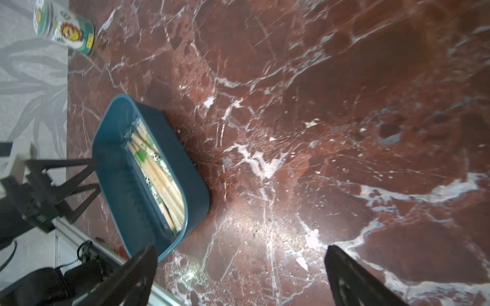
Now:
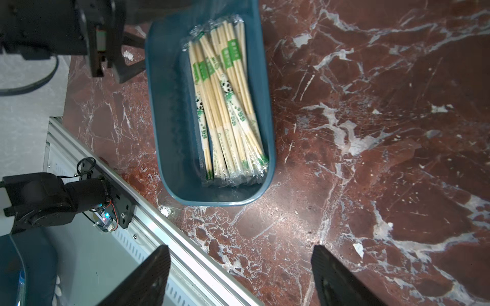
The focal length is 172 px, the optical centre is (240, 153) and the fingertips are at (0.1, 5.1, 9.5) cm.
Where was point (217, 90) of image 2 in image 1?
[153, 162]
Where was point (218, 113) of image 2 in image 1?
[159, 179]
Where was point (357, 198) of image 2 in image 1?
[284, 214]
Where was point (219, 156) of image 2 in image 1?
[172, 211]
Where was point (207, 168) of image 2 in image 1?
[170, 227]
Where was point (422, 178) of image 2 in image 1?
[322, 182]
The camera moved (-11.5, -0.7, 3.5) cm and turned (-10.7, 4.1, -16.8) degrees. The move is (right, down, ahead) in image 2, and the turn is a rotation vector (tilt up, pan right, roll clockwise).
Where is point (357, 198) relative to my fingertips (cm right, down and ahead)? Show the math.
Match in image 1: (284, 214)
Lens distortion: small
Without the rotation = (284, 214) rotated by (10.7, -4.1, 16.8) degrees = (256, 187)
Shift in x = 256 - 357 = -101 px
Pixels from centre = 256 - 240 = 16 px
Depth = (focal length * move right - pixels from centre * move ahead) / shift = (172 * (-11.5) - 16 * 3.5) / (-101) = (-1978 - 56) / (-101) = -2034 / (-101) = 20.1 cm
Right of the camera ≈ 13.7 cm
Down from the camera ≈ 4.9 cm
From the fingertips = (right, down, depth) - fingertips = (13.7, 4.9, 20.1) - (0.1, 5.1, 9.5) = (13.6, -0.2, 10.6) cm
Between the fingers? no
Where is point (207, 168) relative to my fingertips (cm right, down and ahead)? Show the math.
Match in image 1: (170, 227)
Lens distortion: small
Without the rotation = (170, 227) rotated by (10.7, -4.1, 16.8) degrees = (145, 169)
Shift in x = 145 - 207 = -62 px
Pixels from centre = 145 - 240 = -95 px
Depth = (focal length * move right - pixels from centre * move ahead) / shift = (172 * (-11.5) - (-95) * 3.5) / (-62) = (-1978 - (-332.5)) / (-62) = -1645.5 / (-62) = 26.5 cm
Right of the camera ≈ -5.0 cm
Down from the camera ≈ 2.2 cm
From the fingertips = (right, down, depth) - fingertips = (-5.0, 2.2, 26.5) - (0.1, 5.1, 9.5) = (-5.1, -2.9, 17.0) cm
Between the fingers? no
